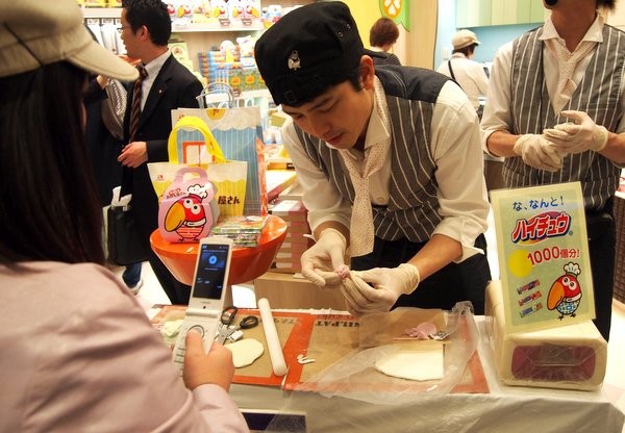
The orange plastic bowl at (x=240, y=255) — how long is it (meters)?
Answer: 0.29
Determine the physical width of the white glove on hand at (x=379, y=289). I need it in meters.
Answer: 0.10
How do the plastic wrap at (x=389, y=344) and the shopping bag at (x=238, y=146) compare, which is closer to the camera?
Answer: plastic wrap
